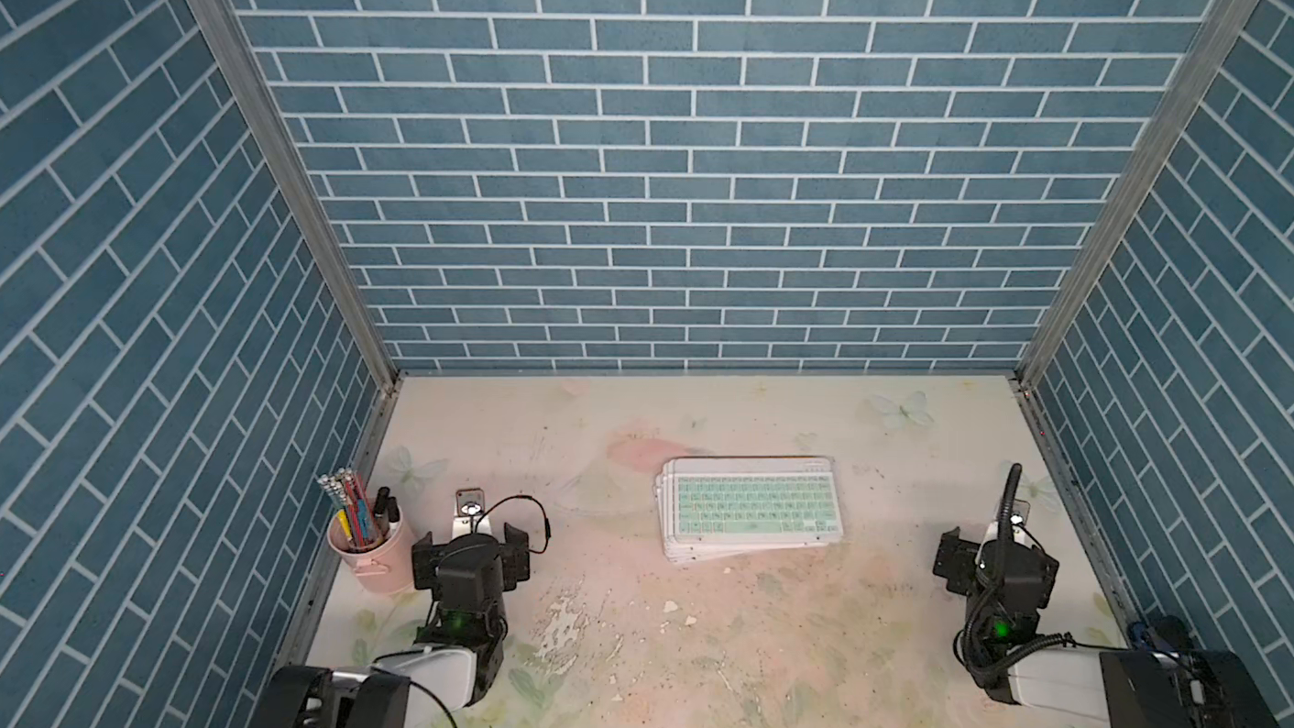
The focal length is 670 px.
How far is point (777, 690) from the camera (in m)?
0.871
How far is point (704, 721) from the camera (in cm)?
85.1
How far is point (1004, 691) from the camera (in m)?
0.680
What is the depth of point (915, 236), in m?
1.050
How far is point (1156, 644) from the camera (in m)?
0.915
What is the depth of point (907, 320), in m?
1.190
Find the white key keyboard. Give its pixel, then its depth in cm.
(677, 553), 98.6 cm
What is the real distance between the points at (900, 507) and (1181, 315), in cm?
45.5
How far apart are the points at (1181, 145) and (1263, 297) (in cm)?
26.9
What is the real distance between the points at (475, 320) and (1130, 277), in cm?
104.9
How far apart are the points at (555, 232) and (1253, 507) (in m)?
0.984
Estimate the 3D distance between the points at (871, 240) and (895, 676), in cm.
64.5
